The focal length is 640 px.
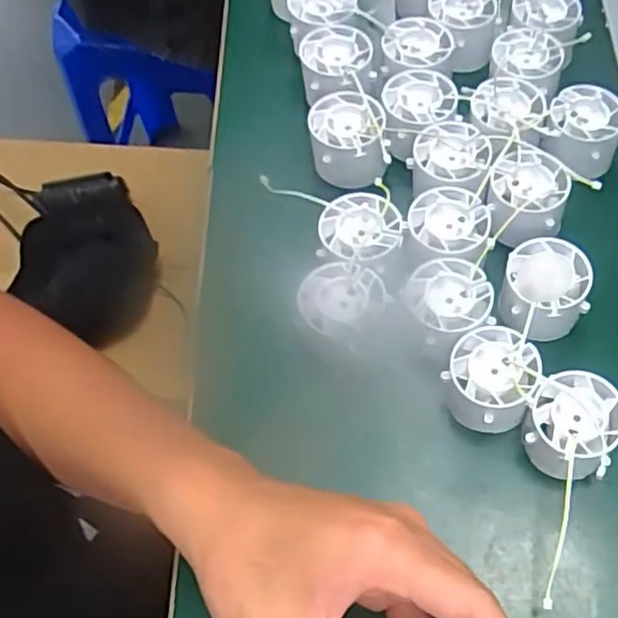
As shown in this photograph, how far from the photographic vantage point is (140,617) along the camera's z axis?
12.87 inches

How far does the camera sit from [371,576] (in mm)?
218

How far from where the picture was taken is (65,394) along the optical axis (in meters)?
0.327

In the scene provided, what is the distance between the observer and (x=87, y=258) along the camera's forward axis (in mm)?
890

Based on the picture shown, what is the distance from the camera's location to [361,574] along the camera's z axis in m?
0.218

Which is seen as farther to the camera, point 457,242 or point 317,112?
point 317,112

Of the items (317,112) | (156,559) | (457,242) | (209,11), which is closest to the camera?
(156,559)

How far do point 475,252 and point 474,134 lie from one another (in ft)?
0.302

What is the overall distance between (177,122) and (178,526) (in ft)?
4.404

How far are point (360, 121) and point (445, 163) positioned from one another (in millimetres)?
62

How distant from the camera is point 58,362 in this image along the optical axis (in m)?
0.348

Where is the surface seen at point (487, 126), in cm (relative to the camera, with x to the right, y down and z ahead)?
(12.0, -11.3, 42.5)

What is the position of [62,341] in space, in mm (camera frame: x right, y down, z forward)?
(-119, 22, 363)

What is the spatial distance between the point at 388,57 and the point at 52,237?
571mm

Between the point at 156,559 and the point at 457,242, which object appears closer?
the point at 156,559

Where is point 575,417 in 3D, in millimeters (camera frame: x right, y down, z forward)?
(142, 58, 314)

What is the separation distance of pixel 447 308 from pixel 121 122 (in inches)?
50.35

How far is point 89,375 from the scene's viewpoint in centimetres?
34.1

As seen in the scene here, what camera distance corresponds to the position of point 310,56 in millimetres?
479

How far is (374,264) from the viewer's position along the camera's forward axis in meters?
0.381

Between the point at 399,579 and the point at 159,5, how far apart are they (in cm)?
90.0

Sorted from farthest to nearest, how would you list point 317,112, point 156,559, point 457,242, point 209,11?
point 209,11 → point 317,112 → point 457,242 → point 156,559
